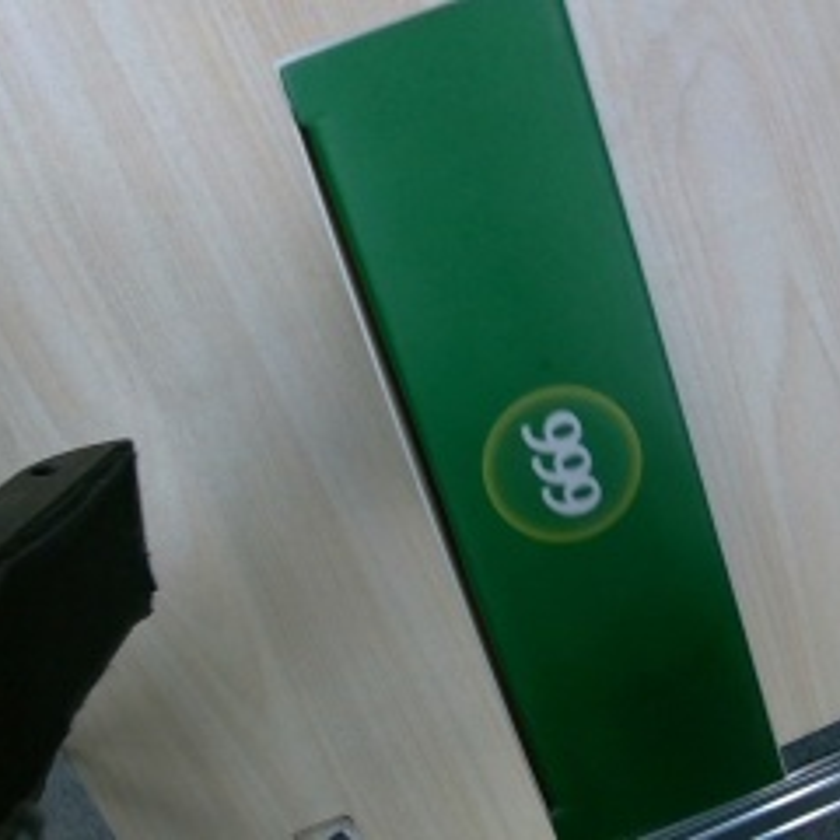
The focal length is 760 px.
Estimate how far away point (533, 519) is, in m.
0.079
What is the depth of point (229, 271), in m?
0.210
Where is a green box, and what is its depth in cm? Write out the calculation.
Position in the image: (446, 113)
Opposite edges: (420, 462), (668, 377)
Span in pixels = sqrt((668 - 420)^2 + (462 - 377)^2) = 262 px
True span: about 2.7 cm
Depth = focal length * true span / span in pixels = 760 * 2.7 / 262 = 7.8 cm
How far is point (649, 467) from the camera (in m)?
0.079
